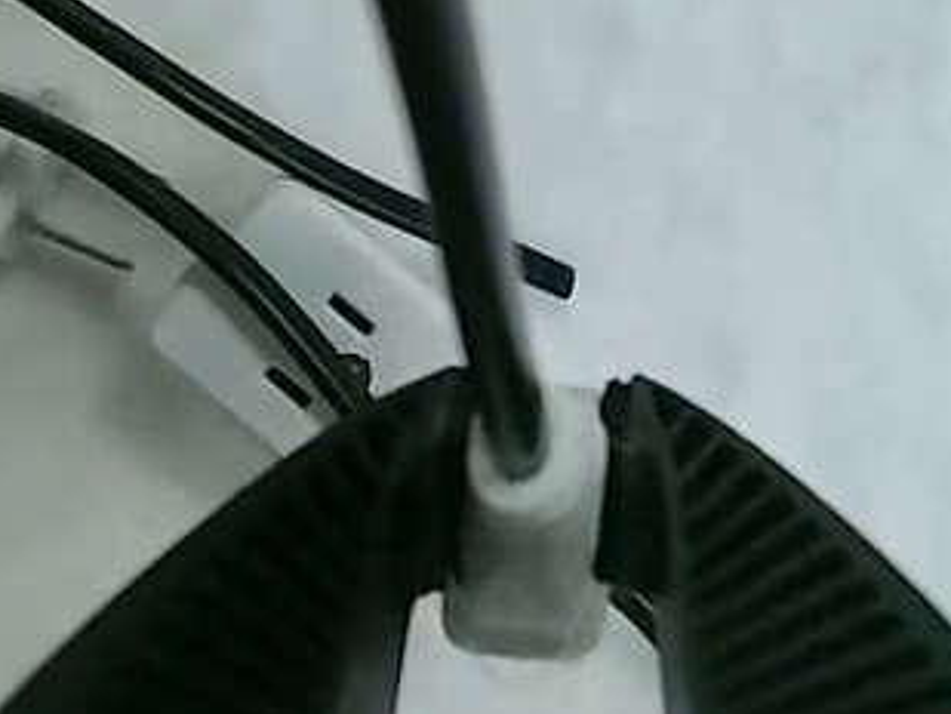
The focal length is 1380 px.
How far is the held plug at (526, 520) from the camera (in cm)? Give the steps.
Actual span ≈ 1.2 cm
Endpoints: (466, 520), (601, 520)
Span in the image = 601 - 466 = 135 px
Distance from the camera = focal length × actual span / span in the image = 1380 × 1.2 / 135 = 12.3 cm
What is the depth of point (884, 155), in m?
0.198
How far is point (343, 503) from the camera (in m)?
0.112
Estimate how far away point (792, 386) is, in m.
0.195
